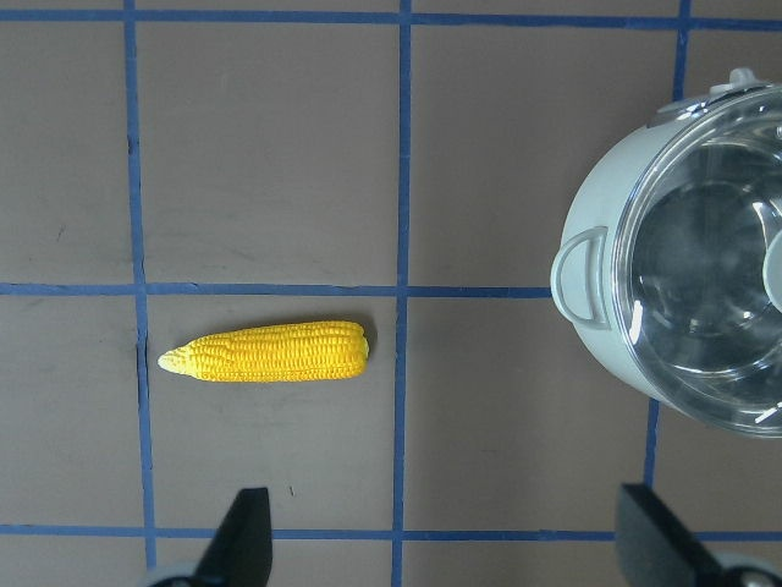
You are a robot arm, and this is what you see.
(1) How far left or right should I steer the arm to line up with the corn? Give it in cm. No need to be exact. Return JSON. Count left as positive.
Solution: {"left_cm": 12}
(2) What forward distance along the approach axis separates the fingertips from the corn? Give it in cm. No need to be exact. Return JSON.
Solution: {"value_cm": 32}
